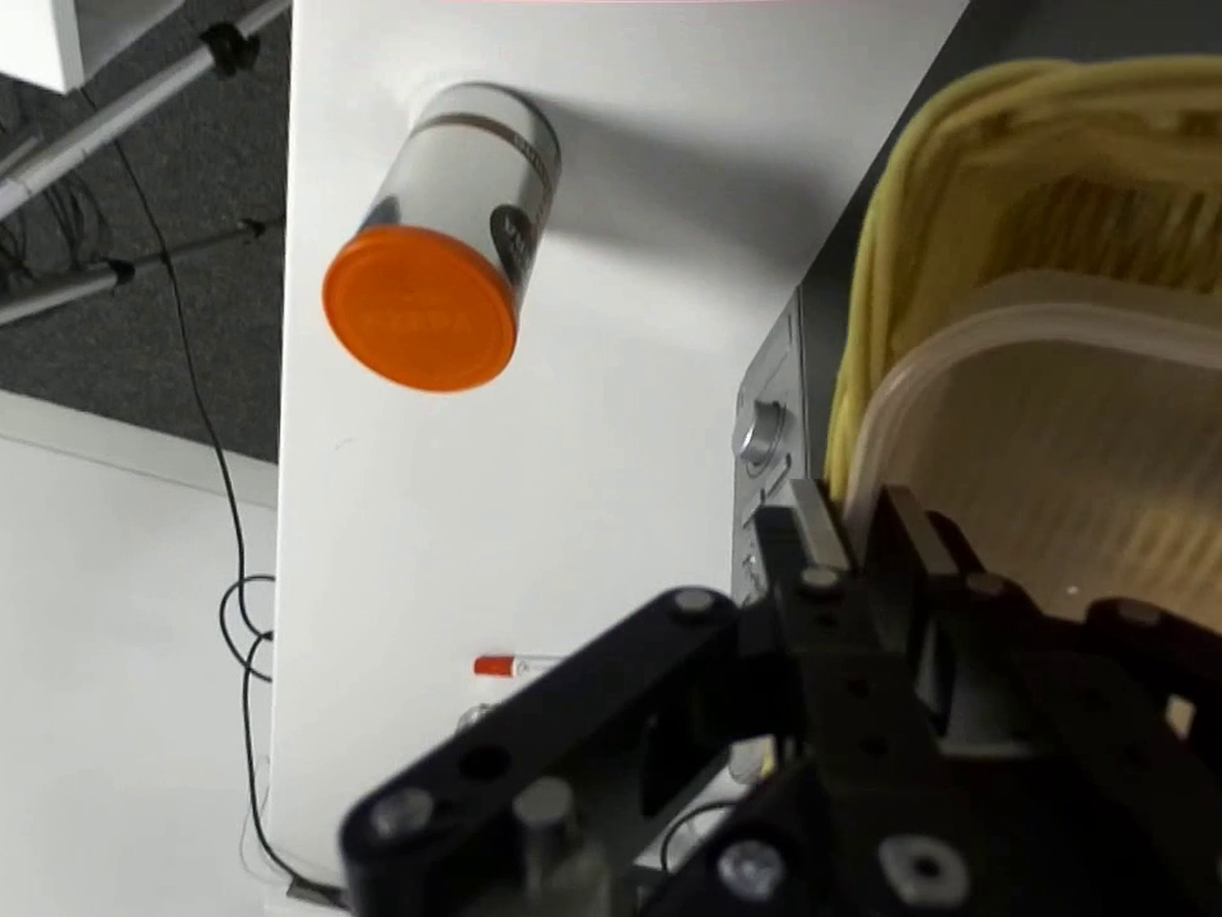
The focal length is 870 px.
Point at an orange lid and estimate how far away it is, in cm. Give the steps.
Location: (418, 297)
Edges: (331, 263), (511, 353)
Apparent size = sqrt((511 - 331)^2 + (353 - 263)^2) = 201 px
Physical size: about 7.5 cm
Depth = focal length * physical size / apparent size = 870 * 7.5 / 201 = 32.5 cm
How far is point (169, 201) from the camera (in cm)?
156.5
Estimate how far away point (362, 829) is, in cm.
8.4
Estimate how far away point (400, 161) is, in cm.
37.7
